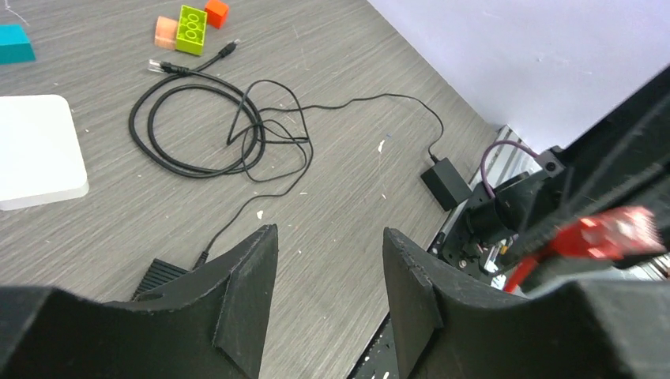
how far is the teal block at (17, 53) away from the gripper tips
40.0 cm
